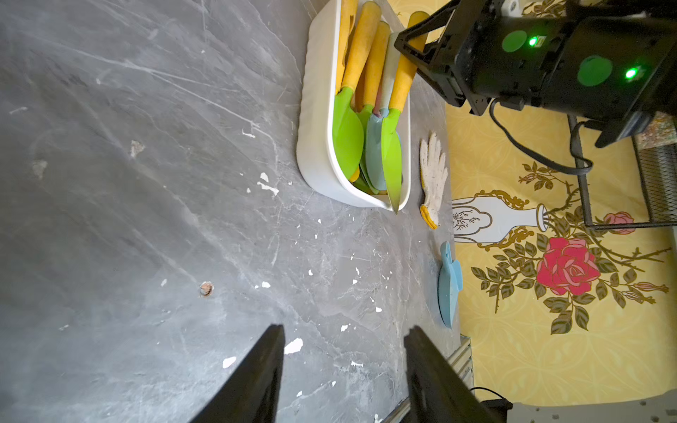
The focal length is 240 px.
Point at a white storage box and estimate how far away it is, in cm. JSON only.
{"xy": [315, 146], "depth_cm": 22.3}
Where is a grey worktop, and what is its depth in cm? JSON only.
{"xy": [146, 183], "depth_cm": 16.1}
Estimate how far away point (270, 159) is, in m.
0.24
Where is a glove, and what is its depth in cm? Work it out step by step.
Location: (432, 176)
Edges: (433, 131), (434, 229)
Apparent size = sqrt((434 - 433)^2 + (229 - 131)^2) = 98 px
Real size: about 23.3 cm
Depth = focal length * real size / apparent size = 240 * 23.3 / 98 = 57.1 cm
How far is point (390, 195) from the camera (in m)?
0.28
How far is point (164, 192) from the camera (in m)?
0.17
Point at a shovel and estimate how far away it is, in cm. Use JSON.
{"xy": [391, 157], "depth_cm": 29.6}
